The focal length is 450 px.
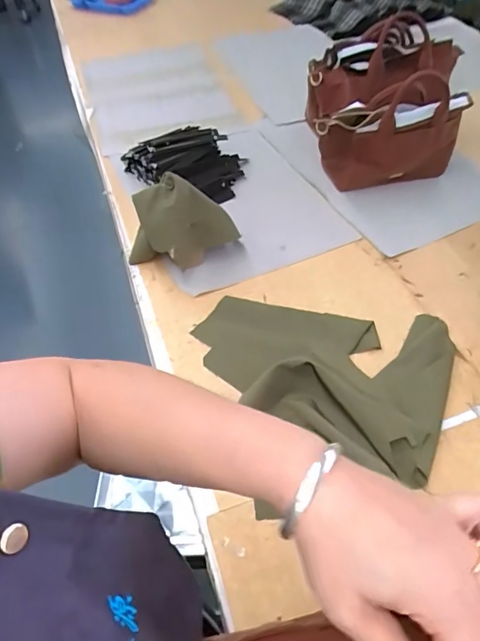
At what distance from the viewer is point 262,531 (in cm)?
53.8

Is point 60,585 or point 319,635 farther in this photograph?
point 319,635

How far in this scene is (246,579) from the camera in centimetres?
51.6

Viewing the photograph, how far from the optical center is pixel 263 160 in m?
1.002

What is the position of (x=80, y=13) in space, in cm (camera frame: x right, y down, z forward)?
(-54.6, -105.0, 152.3)

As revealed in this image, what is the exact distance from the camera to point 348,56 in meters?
0.861

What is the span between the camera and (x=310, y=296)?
2.516ft

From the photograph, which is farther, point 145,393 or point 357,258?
point 357,258

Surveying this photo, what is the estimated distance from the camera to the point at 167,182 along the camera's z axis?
694mm

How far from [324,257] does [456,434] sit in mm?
373

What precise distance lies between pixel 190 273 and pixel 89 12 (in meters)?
1.218

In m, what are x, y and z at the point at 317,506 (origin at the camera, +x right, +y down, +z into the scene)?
(0.039, 0.094, 0.227)

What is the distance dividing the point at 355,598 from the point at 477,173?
1.014 m

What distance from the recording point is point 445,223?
1.027 m

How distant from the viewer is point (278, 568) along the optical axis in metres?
0.521

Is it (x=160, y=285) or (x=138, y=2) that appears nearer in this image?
(x=160, y=285)

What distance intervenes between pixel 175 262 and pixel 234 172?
0.943ft

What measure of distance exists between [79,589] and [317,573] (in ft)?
0.371

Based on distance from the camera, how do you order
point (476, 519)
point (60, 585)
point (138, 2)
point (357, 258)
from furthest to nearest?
point (138, 2)
point (357, 258)
point (476, 519)
point (60, 585)

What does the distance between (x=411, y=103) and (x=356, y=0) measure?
867mm

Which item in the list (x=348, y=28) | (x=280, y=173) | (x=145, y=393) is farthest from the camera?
(x=348, y=28)

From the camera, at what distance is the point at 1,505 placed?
201 millimetres

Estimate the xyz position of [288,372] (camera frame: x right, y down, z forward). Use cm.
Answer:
(6.8, 7.3, 62.7)
